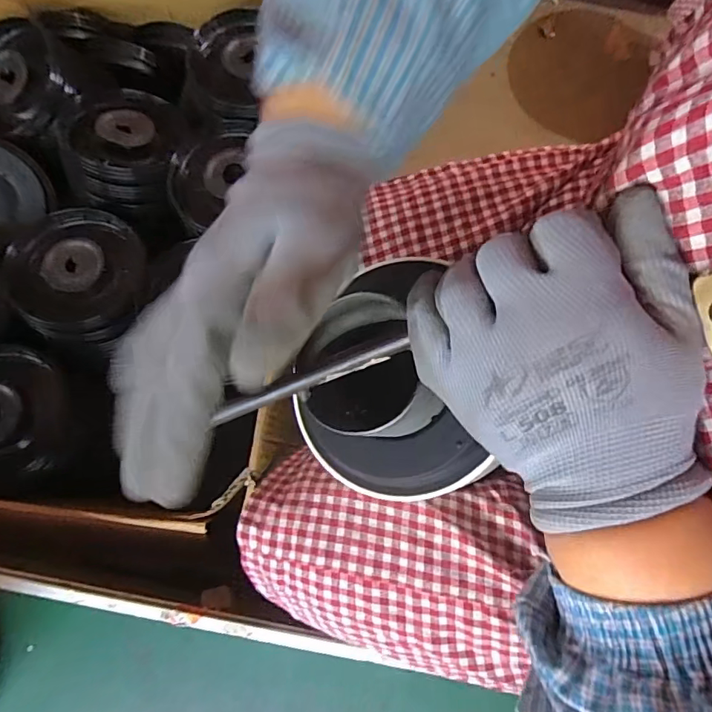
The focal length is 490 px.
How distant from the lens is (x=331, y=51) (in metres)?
0.187

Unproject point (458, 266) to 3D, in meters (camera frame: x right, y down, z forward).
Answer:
(0.043, -0.037, 0.202)

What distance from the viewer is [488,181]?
1.235 ft

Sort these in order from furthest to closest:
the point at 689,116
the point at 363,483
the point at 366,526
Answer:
the point at 366,526 > the point at 363,483 > the point at 689,116

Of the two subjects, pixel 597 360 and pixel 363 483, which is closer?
pixel 597 360

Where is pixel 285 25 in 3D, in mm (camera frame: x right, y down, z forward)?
(-30, -139, 205)

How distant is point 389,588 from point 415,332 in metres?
0.189

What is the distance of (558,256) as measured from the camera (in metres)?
0.175

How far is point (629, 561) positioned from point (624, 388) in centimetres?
6.3

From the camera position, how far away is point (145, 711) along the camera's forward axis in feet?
1.233

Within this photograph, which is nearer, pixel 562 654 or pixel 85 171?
pixel 562 654

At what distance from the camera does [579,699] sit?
0.177 meters

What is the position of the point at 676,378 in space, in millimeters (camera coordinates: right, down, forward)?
(113, 8, 171)

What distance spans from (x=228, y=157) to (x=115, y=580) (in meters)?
0.493

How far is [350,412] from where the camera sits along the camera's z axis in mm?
300

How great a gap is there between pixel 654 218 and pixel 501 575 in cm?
22.7

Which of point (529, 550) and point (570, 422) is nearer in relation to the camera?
point (570, 422)

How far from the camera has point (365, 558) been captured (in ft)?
1.043

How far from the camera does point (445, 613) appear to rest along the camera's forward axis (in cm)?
30.7

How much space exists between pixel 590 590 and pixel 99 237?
56.7 centimetres

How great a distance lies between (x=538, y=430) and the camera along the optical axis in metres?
0.183

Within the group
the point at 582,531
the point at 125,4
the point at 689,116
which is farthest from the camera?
the point at 125,4

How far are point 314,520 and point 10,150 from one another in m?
0.551
